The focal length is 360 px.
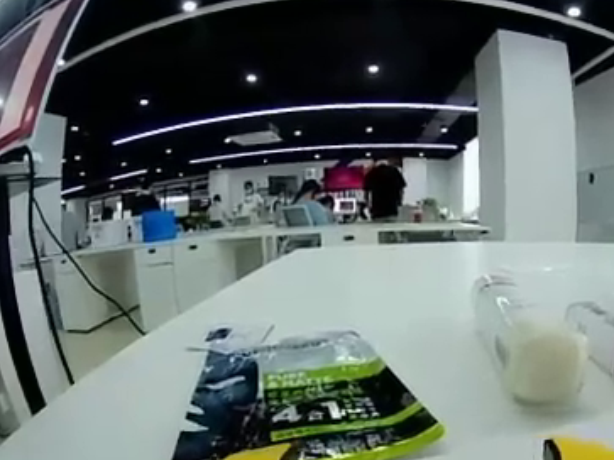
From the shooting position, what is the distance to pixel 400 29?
2938 millimetres

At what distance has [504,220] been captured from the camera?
2282 mm

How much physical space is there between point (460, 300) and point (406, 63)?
12.615ft

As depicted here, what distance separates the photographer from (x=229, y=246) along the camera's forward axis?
2.67 m

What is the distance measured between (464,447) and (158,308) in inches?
108.74

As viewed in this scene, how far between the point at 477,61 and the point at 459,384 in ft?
11.22

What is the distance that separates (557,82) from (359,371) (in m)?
3.08

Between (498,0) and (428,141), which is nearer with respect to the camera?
(498,0)

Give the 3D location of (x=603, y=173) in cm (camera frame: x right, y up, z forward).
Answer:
(249.6, 61.5, 230.8)

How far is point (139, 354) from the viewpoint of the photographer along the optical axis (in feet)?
0.84

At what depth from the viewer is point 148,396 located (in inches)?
7.32

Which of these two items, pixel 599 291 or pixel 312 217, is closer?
pixel 599 291

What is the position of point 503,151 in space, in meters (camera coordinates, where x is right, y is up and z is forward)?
(1.407, 0.633, 2.328)

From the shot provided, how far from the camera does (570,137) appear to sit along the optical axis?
217.4 cm

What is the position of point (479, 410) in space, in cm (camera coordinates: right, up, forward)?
(7.8, -8.6, 13.9)

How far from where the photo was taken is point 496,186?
2.43m

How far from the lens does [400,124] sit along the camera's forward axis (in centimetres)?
497.0

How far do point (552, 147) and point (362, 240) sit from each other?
1628 mm

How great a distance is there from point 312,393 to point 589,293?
0.35m

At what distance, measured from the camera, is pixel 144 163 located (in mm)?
5450

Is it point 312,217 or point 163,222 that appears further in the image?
point 312,217

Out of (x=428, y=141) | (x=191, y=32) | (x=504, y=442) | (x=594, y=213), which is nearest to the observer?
(x=504, y=442)

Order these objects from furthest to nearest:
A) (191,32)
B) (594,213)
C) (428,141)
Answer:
(428,141) > (191,32) > (594,213)
